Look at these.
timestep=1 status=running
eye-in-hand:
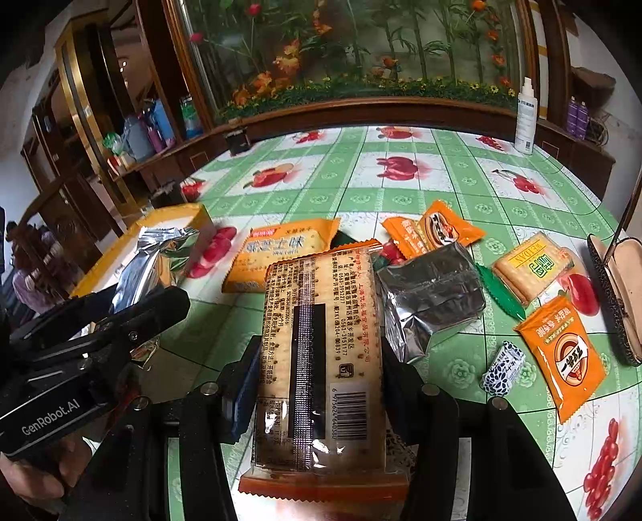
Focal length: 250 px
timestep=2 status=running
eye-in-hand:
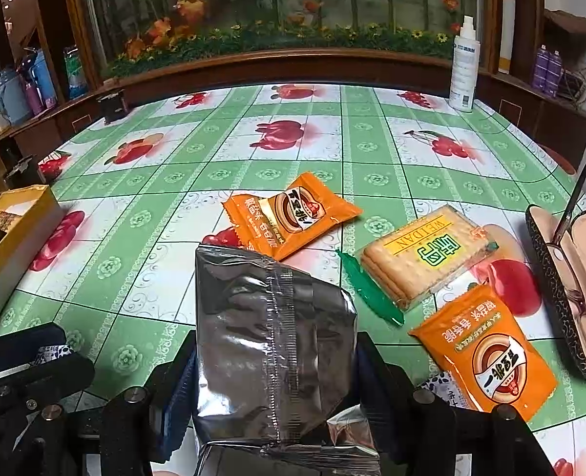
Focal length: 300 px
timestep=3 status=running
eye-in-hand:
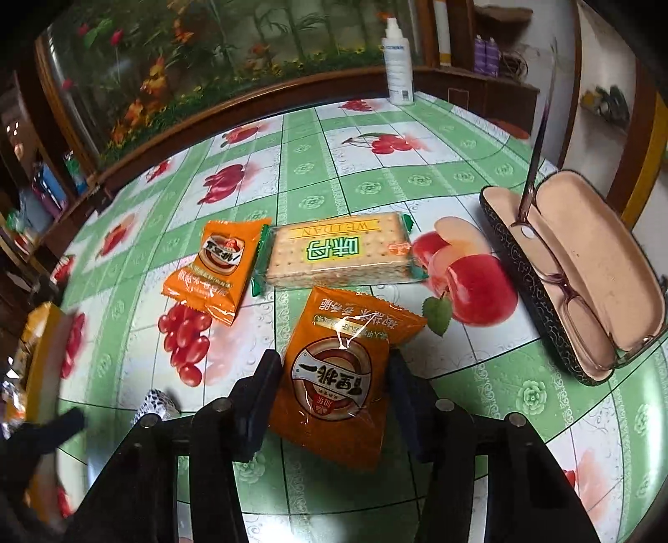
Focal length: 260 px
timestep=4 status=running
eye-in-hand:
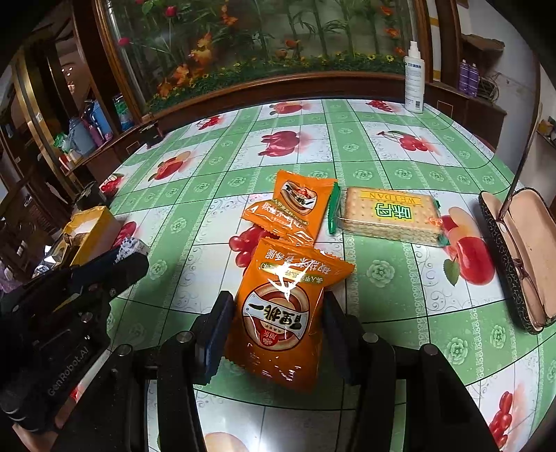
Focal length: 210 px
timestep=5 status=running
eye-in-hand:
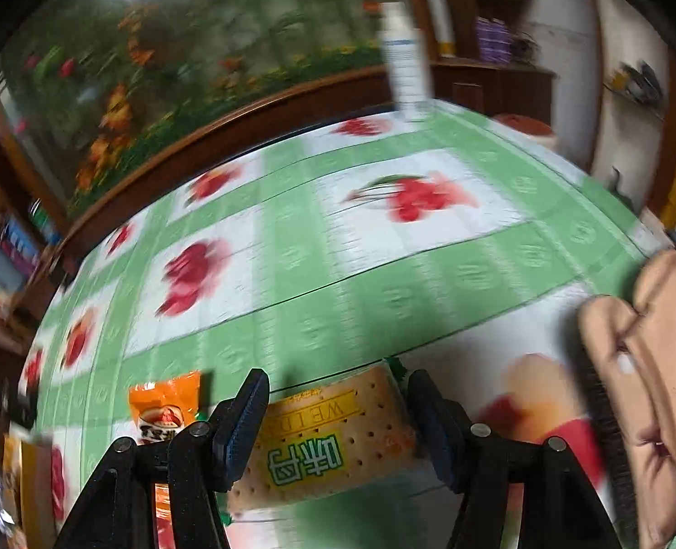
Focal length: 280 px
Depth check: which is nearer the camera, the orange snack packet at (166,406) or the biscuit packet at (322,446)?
biscuit packet

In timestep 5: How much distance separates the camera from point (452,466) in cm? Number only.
6.1

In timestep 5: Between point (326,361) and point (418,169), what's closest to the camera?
point (326,361)

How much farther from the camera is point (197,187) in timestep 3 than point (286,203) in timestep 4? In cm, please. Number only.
10.7

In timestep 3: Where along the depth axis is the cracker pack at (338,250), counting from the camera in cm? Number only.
15.1

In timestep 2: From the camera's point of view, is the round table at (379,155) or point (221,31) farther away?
point (221,31)

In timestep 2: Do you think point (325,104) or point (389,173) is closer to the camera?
point (389,173)

